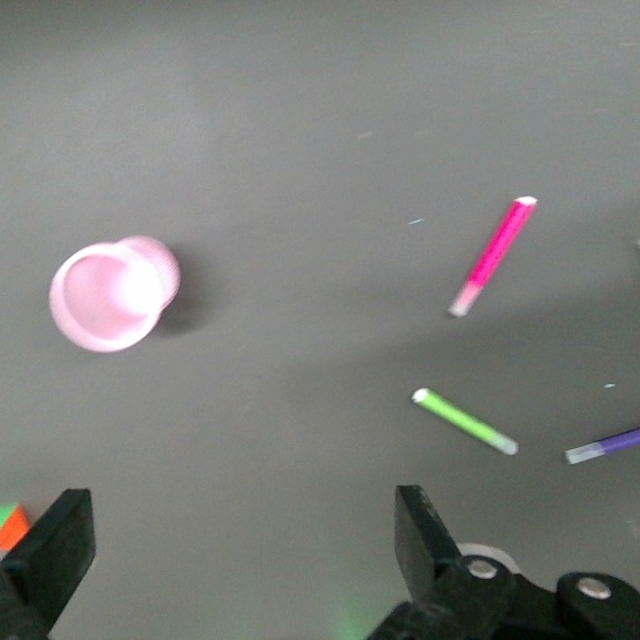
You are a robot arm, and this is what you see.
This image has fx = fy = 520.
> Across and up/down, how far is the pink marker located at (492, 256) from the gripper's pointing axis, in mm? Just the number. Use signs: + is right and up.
[+225, +100]
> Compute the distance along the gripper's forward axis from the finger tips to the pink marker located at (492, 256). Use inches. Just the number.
14.4
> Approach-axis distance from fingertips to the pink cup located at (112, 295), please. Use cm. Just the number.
37.0
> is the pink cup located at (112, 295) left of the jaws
Yes.
